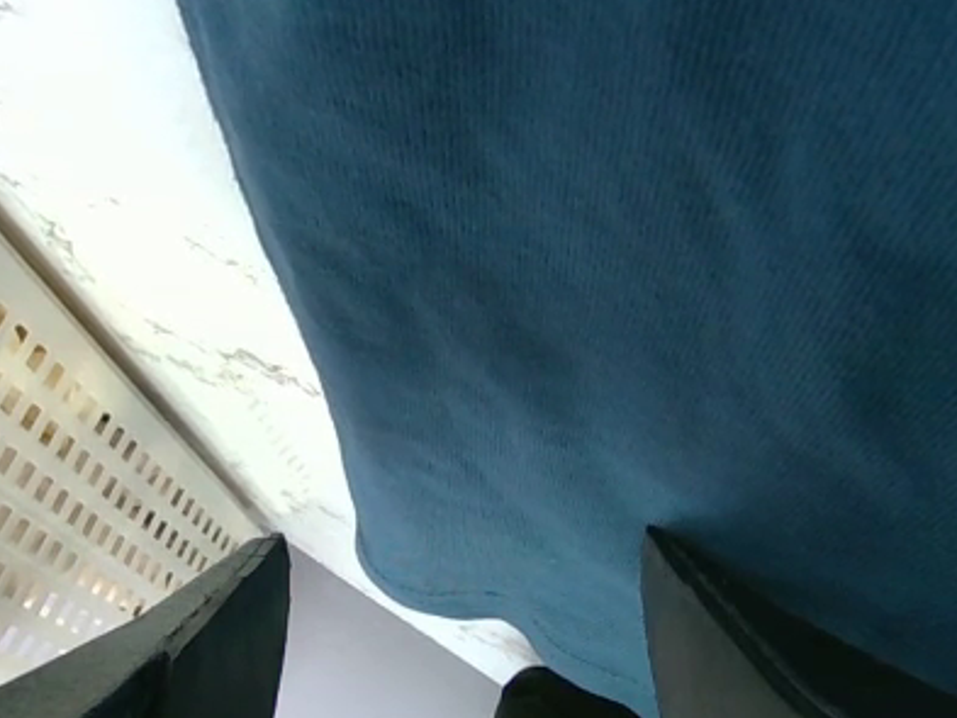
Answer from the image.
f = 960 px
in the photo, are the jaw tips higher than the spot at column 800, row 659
Yes.
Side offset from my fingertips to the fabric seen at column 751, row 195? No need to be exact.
Best guess: 2 cm to the right.
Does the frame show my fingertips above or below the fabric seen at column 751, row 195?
The fingertips appear below the fabric seen at column 751, row 195 in the frame.
